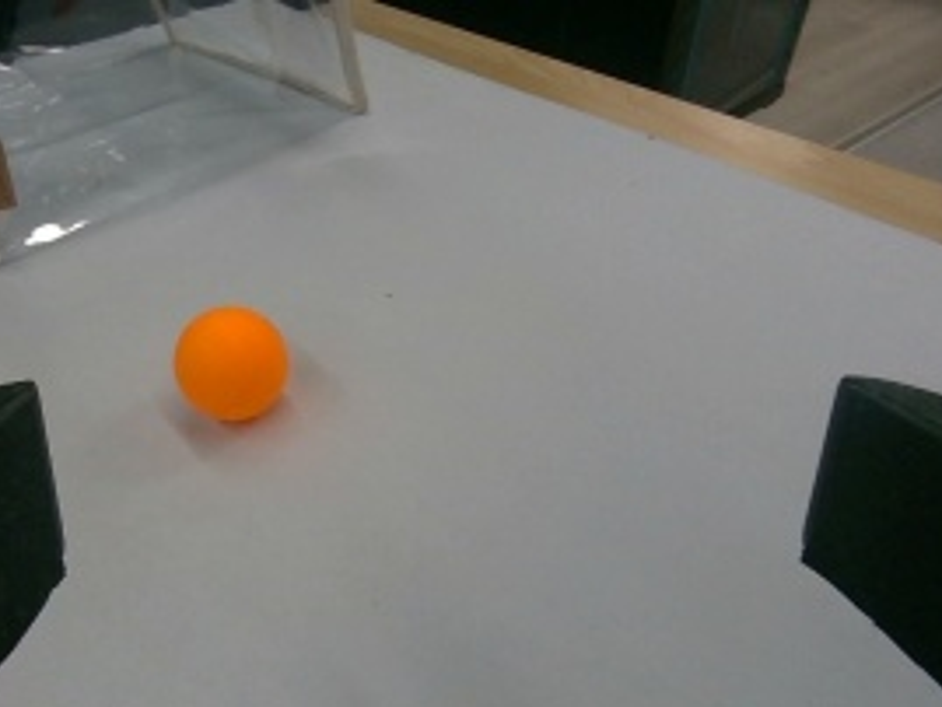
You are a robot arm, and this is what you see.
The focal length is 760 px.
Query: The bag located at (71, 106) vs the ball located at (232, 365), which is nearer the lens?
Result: Closer: the ball
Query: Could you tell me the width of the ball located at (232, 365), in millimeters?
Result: Looks like 39 mm.
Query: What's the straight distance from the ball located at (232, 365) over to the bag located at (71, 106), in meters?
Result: Straight line: 0.340 m.
